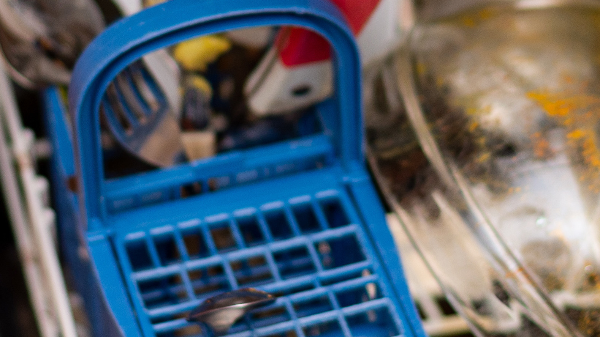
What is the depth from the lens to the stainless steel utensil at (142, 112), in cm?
137.0
